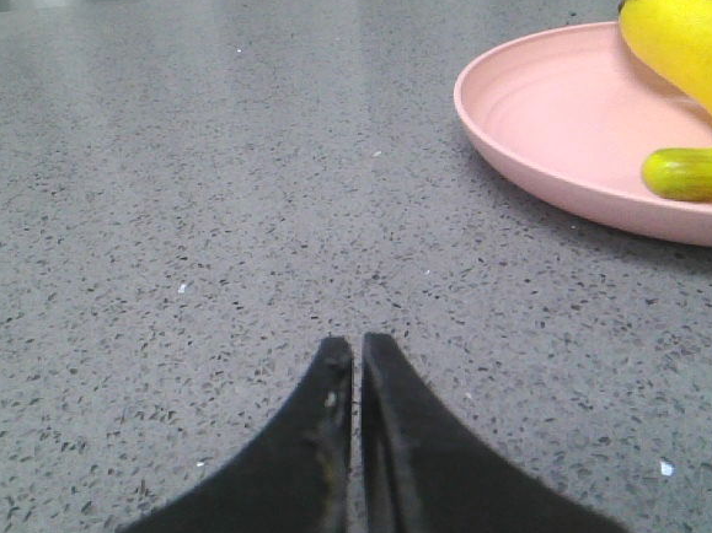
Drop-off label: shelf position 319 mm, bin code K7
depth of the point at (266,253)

About 23.0 cm from the camera.

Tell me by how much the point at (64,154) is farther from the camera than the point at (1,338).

Approximately 11.0 cm.

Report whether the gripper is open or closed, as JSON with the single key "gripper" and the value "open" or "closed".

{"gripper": "closed"}

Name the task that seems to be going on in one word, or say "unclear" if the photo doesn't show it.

unclear

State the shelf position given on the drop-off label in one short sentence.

The shelf position is 319 mm.

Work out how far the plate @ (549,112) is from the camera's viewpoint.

Around 30.5 cm.

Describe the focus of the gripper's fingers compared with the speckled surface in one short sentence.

The gripper's fingers look blurry, while the speckled surface is sharper.

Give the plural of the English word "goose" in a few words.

The plural is "geese".

